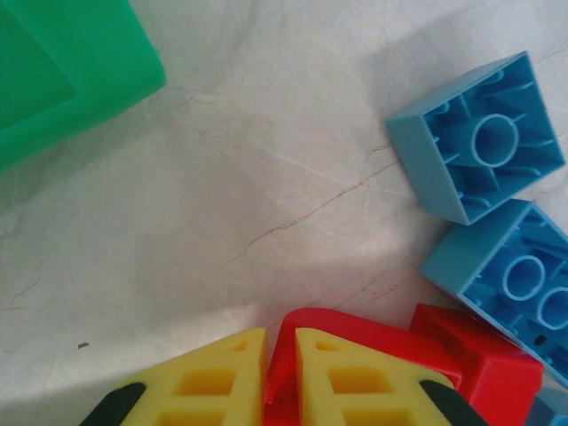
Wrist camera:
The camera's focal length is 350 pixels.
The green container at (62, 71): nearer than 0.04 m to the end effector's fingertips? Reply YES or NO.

NO

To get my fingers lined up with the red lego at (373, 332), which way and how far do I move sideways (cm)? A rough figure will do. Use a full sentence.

In the left-right direction, the red lego at (373, 332) is displaced from the claw by 3 cm to the right.

